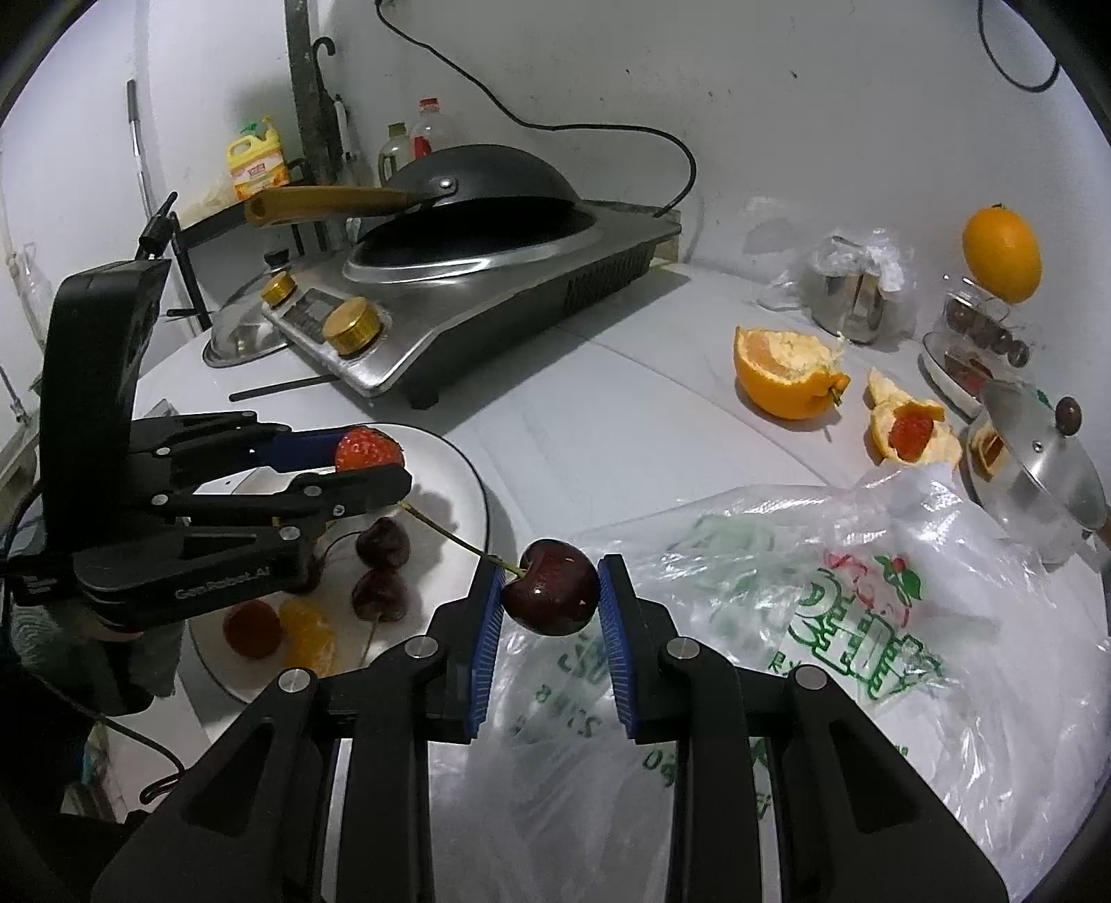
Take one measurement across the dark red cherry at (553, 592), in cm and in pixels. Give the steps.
Actual span: about 2.6 cm
Edges: (531, 631), (578, 549)
Span in pixels = sqrt((578 - 531)^2 + (631 - 549)^2) = 95 px
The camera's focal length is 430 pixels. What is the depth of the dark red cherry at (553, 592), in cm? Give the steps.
Depth = focal length * actual span / span in pixels = 430 * 2.6 / 95 = 11.8 cm
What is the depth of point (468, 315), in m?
0.264
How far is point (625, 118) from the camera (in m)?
0.453
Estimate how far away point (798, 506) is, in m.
0.145
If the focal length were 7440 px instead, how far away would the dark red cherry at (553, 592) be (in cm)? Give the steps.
Depth = focal length * actual span / span in pixels = 7440 * 2.6 / 95 = 203.6 cm
